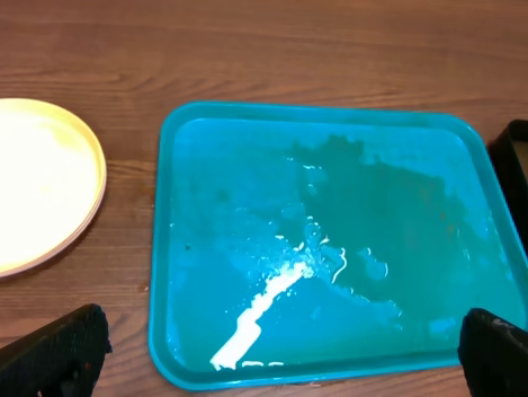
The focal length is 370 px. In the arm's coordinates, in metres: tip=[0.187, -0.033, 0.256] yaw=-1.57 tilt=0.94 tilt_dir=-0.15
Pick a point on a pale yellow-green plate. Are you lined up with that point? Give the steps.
Pale yellow-green plate: pixel (7, 187)
Going straight down, the gripper lands at: (222, 361)
Gap right in the picture ≈ -0.222 m
Gap up in the picture ≈ 0.149 m
Picture right, in the arm's axes = (cos(yaw), sin(yaw)) = (cos(-1.57), sin(-1.57)) = (0.001, -1.000)
Picture up, in the arm's axes = (-sin(yaw), cos(yaw)) = (1.000, 0.001)
Move = gap right * picture right + gap up * picture up = -0.222 * (0.001, -1.000) + 0.149 * (1.000, 0.001) = (0.149, 0.222) m
New position = tip + move = (0.187, -0.033) + (0.149, 0.222) = (0.336, 0.189) m
Length of the move = sqrt(0.149^2 + 0.222^2) = 0.267 m
Lined up (within 0.02 m)? 0.267 >= 0.02, so no
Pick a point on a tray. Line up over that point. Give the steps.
Tray: pixel (205, 218)
Going straight down, the gripper lands at: (222, 361)
Gap right in the picture ≈ -0.029 m
Gap up in the picture ≈ 0.136 m
Picture right, in the arm's axes = (cos(yaw), sin(yaw)) = (cos(-1.57), sin(-1.57)) = (0.001, -1.000)
Picture up, in the arm's axes = (-sin(yaw), cos(yaw)) = (1.000, 0.001)
Move = gap right * picture right + gap up * picture up = -0.029 * (0.001, -1.000) + 0.136 * (1.000, 0.001) = (0.136, 0.029) m
New position = tip + move = (0.187, -0.033) + (0.136, 0.029) = (0.323, -0.004) m
Length of the move = sqrt(0.136^2 + 0.029^2) = 0.139 m
Already lined up (within 0.02 m)? 0.139 >= 0.02, so no
